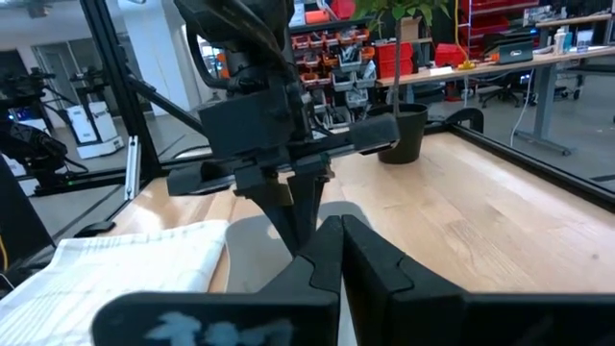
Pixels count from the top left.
The range from the camera to the surface at column 221, row 110 is 17.9 cm.
The surface at column 92, row 210 sits 300.8 cm from the camera.
The distance from the camera to the surface at column 35, row 251 is 224.8 cm.
Of the surface at column 301, row 183 and the surface at column 492, row 208, the lower depth value goes to the surface at column 301, row 183.
The z-distance from the camera to the surface at column 155, row 243 is 44.0 cm.
The 3D distance between the surface at column 155, row 243 and the surface at column 221, row 110 comes to 34.0 cm.
The surface at column 467, row 137 sits 68.6 cm from the camera.
Straight-line distance, the surface at column 492, row 208 to the surface at column 301, row 183: 32.5 cm.
